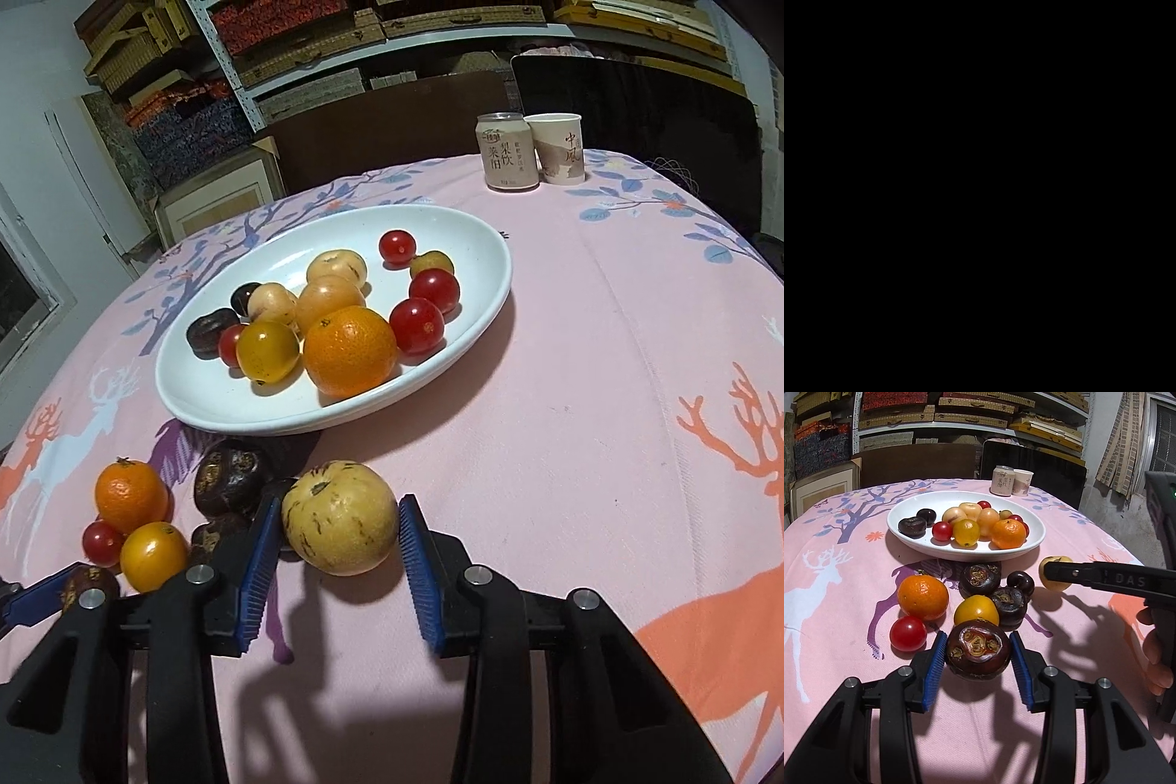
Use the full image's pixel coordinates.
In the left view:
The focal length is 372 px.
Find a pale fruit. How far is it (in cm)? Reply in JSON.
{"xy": [340, 517], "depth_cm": 10.6}
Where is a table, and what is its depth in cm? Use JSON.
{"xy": [609, 362], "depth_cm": 15.7}
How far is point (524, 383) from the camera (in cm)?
17.2
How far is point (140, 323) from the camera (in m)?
0.418
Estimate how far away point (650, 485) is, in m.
0.112
